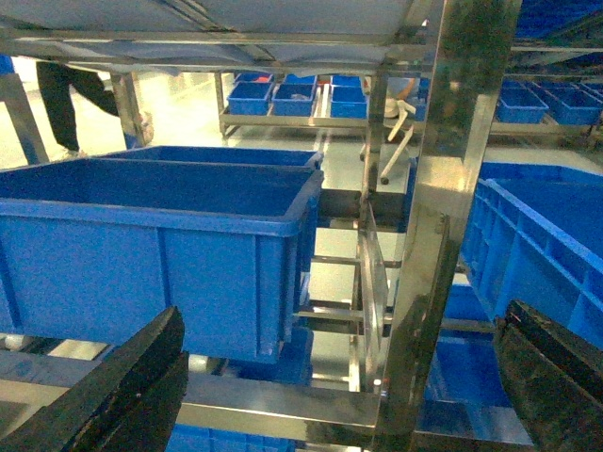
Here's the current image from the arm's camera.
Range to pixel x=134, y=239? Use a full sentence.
From where the picture was taken, pixel x=134, y=239 is about 390 millimetres away.
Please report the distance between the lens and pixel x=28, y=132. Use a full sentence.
The depth at pixel x=28, y=132 is 996 millimetres.
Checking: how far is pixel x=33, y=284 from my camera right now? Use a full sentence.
The estimated depth of pixel x=33, y=284 from the camera is 432 millimetres.
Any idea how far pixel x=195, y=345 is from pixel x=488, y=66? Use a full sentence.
The distance separating pixel x=195, y=345 and pixel x=488, y=66 is roughly 385 millimetres.
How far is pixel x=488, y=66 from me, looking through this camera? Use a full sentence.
From the lens, pixel x=488, y=66 is about 196 millimetres away.
